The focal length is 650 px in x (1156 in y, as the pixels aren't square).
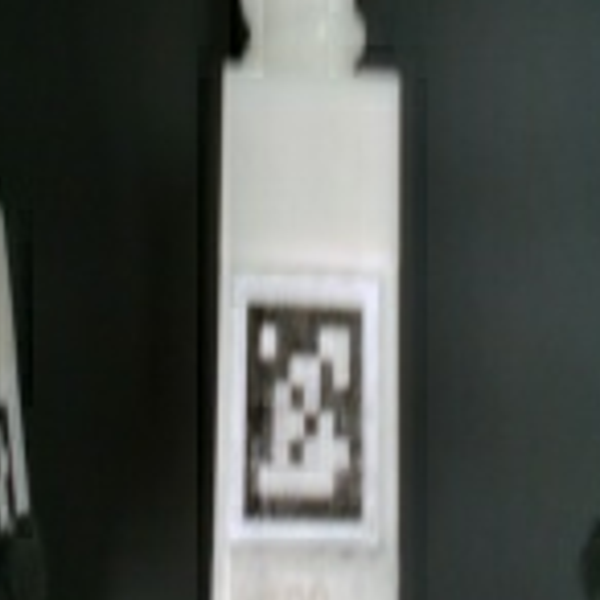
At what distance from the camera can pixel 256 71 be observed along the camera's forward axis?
0.352 ft

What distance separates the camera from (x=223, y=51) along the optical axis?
13.8 cm

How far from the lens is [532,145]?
14.6 cm

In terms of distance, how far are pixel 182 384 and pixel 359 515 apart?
0.04 m

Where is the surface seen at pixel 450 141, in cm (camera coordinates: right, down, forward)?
(3.3, -2.0, 14.4)

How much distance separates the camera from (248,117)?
0.11 metres

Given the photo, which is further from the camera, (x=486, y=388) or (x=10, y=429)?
(x=486, y=388)

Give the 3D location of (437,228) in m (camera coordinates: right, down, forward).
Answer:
(0.030, -0.009, 0.143)

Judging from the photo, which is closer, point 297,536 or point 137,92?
point 297,536

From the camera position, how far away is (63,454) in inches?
5.14

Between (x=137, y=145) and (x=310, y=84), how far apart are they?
1.77 inches

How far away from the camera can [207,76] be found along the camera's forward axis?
0.449ft

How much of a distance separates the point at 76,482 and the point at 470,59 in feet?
0.32

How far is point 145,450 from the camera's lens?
0.13m

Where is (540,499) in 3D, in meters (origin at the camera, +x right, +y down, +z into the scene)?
(0.051, 0.024, 0.143)

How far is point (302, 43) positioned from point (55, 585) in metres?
0.08

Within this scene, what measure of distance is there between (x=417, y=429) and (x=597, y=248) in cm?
4.7

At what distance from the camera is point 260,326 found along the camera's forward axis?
10.6 centimetres

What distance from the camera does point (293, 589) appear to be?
0.344 ft

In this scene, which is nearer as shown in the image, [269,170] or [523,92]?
[269,170]

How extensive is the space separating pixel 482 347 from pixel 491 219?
16 millimetres
